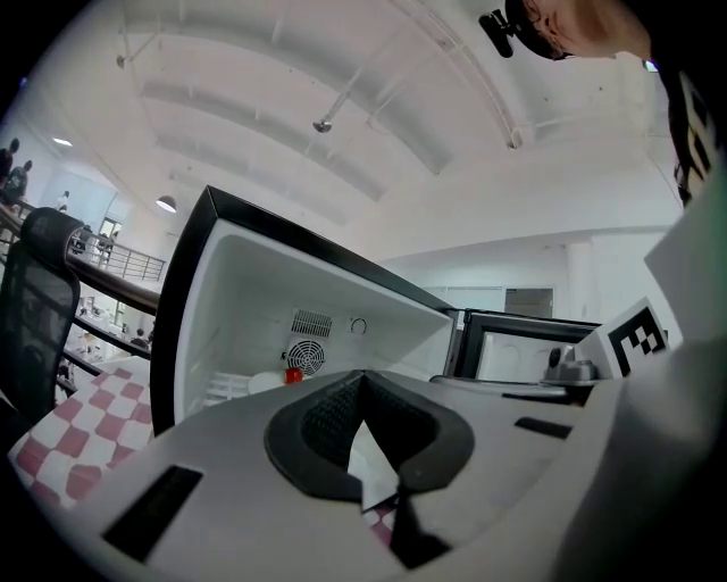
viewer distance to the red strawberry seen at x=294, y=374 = 28.5 cm
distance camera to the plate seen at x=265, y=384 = 26.5 cm
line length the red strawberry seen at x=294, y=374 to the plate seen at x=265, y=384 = 5.9 cm
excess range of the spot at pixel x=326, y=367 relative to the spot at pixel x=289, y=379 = 8.1 cm
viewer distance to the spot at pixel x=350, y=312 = 40.1 cm
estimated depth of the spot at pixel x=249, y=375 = 26.8 cm
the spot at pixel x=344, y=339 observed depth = 39.5 cm
